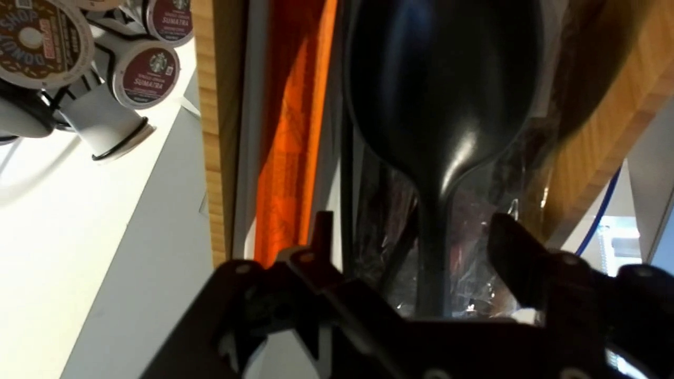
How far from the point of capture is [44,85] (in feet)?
0.65

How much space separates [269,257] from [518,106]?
0.14 m

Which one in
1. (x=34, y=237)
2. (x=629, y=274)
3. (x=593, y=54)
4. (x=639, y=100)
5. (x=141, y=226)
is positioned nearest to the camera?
(x=629, y=274)

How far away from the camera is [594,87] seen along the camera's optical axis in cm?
16.1

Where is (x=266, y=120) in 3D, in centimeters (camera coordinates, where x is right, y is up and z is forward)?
(-3.3, 3.3, 17.8)

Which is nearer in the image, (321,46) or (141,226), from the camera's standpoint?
(321,46)

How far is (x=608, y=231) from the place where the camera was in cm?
74.0

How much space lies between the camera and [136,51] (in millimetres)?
238

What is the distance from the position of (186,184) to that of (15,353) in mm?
312

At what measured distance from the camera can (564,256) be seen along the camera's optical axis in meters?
0.12

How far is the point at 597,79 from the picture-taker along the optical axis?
0.16 m

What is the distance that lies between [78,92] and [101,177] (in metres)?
0.41

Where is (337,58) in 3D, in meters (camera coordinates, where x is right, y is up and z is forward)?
(-0.001, 0.056, 0.163)

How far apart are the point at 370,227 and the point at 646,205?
22.9cm

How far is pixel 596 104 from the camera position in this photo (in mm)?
159

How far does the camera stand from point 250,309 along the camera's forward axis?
105mm

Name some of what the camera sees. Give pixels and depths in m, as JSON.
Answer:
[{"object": "handle", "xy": [435, 252], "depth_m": 0.181}, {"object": "black serving spoon", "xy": [444, 79], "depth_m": 0.132}]

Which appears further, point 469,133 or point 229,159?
point 229,159
